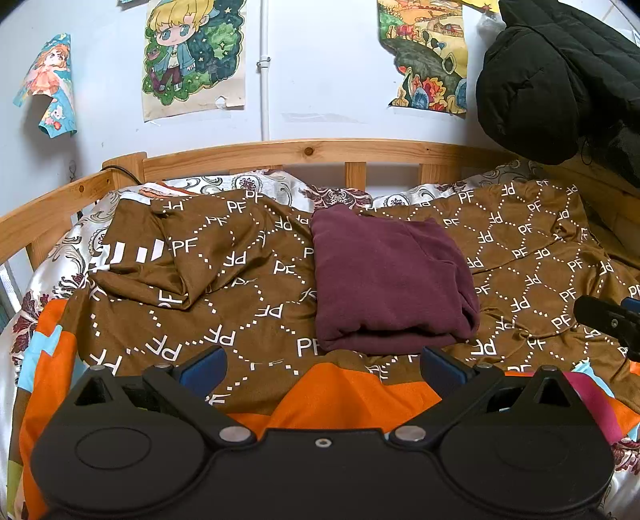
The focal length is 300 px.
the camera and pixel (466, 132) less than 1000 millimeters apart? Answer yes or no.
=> Yes.
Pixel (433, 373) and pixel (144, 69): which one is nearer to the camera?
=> Pixel (433, 373).
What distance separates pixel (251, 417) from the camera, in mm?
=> Approximately 223 millimeters.
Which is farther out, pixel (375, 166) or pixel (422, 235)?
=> Pixel (375, 166).
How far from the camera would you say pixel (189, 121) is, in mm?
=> Approximately 573 millimeters.
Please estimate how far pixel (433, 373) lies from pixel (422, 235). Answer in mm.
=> Approximately 319 millimeters.
